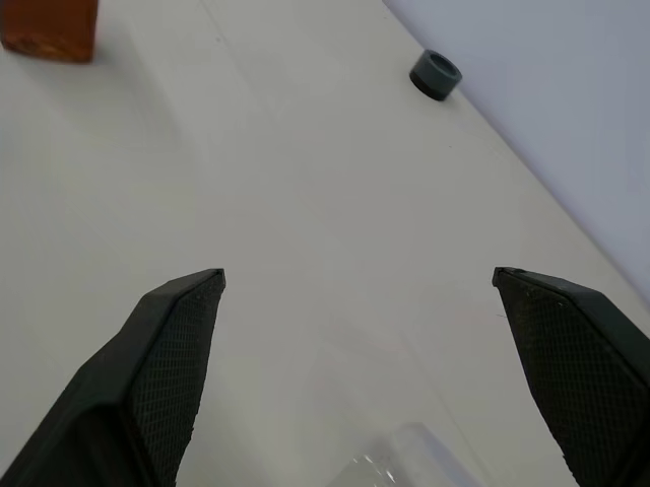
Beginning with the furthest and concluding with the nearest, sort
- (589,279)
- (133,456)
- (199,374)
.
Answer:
1. (589,279)
2. (199,374)
3. (133,456)

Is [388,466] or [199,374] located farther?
[388,466]

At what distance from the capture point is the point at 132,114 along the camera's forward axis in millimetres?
279

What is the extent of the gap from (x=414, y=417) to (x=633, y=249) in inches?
16.16

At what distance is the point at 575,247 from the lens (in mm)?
468

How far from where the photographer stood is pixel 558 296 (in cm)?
7.6

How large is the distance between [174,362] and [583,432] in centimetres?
7.2

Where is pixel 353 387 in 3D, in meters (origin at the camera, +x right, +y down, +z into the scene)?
(0.019, 0.082, 0.227)

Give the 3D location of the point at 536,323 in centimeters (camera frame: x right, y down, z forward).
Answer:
(4.5, 1.7, 8.3)

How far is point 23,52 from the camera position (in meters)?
0.259

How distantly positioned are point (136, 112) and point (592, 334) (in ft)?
0.976

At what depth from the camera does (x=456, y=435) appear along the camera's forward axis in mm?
230

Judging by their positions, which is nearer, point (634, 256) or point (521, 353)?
point (521, 353)

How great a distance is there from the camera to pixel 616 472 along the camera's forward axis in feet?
0.203

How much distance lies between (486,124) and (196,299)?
0.572m

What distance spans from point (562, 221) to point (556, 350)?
0.487m

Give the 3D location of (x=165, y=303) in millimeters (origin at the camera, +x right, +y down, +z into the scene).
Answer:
(-28, 11, 73)

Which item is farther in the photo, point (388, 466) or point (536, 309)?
point (388, 466)

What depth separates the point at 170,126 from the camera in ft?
0.944

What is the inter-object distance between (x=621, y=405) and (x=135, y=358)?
74 millimetres

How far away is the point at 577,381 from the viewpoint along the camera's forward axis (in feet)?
0.230

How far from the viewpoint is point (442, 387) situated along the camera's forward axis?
9.66 inches

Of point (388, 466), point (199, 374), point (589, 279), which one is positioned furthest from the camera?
point (589, 279)
